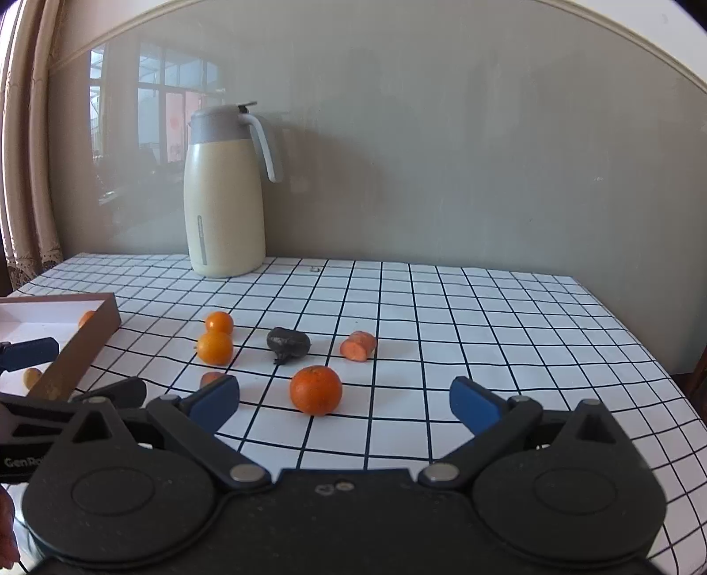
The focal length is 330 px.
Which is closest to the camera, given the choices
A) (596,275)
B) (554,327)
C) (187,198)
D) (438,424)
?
(438,424)

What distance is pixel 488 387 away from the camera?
0.936 feet

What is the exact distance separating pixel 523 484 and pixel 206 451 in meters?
0.065

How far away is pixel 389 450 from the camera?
226 mm

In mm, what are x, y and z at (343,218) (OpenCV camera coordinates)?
(-3, -143, 566)

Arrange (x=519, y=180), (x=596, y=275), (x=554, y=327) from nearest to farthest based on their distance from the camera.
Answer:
(x=554, y=327), (x=519, y=180), (x=596, y=275)

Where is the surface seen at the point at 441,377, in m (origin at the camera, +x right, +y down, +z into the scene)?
(0.091, 0.073, 0.301)

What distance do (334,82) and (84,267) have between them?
0.632 metres

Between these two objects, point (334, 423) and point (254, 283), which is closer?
point (334, 423)

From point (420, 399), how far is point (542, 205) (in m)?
0.450

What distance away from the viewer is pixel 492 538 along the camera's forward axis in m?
0.038

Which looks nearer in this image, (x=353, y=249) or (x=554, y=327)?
(x=554, y=327)

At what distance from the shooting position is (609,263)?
52.0 cm

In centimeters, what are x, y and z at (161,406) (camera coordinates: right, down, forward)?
(-5.1, 2.9, 7.8)

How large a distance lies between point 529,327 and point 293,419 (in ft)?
1.025

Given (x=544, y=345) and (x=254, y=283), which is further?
(x=254, y=283)

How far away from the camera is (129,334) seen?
1.152ft

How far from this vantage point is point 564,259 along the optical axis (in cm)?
53.6

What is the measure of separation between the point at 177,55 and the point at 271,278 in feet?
1.658

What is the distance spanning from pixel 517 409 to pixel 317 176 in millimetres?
529

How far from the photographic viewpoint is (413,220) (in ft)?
1.811

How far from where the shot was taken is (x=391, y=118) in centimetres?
48.3

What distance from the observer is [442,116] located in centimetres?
47.0
